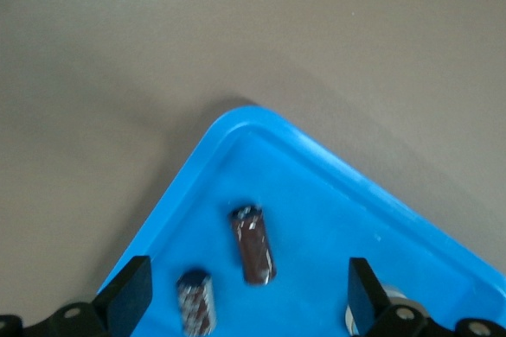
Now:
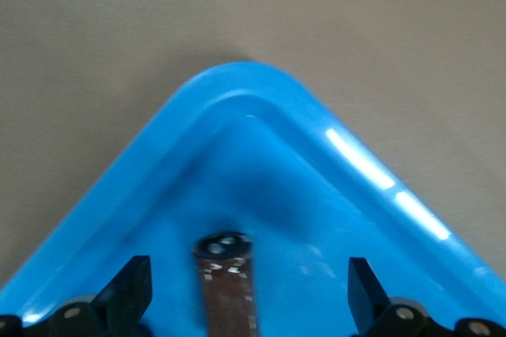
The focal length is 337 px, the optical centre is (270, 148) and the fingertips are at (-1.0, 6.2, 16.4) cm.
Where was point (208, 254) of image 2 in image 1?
[237, 219]
